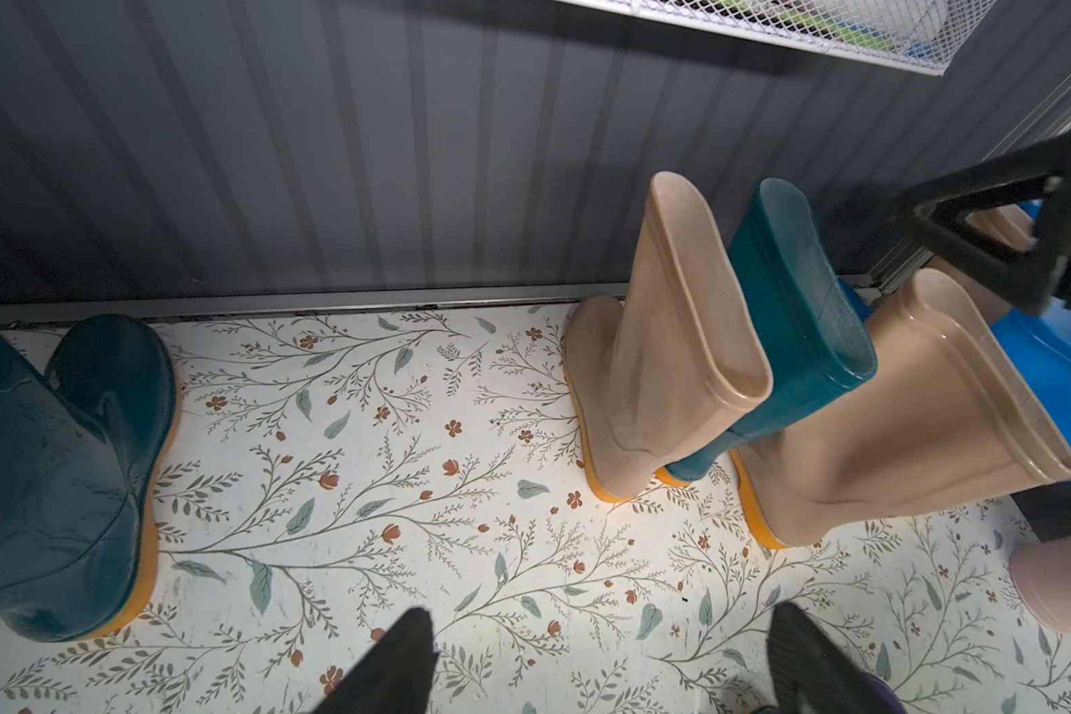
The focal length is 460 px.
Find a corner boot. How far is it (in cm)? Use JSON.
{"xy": [55, 476], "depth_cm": 25.7}
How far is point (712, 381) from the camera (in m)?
0.248
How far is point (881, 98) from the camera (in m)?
0.515
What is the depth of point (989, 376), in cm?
31.5
